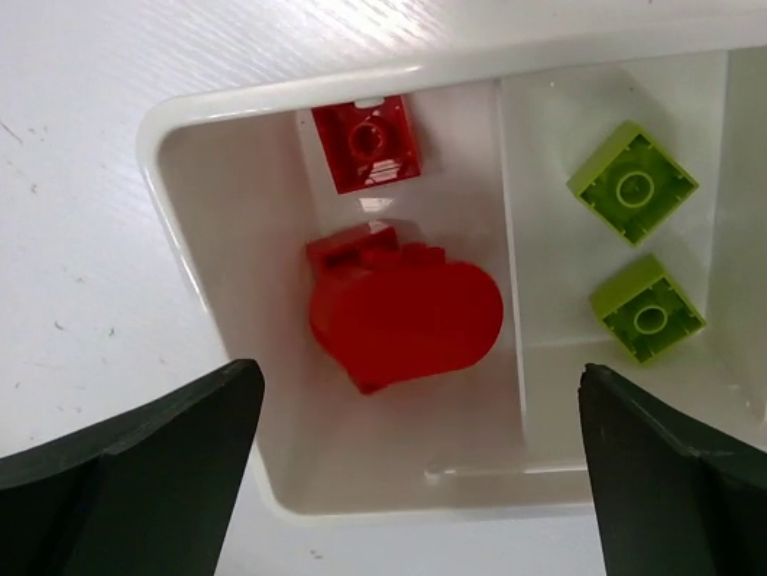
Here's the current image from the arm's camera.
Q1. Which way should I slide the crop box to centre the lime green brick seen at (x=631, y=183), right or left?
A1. right

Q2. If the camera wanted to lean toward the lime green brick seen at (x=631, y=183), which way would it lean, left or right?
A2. right

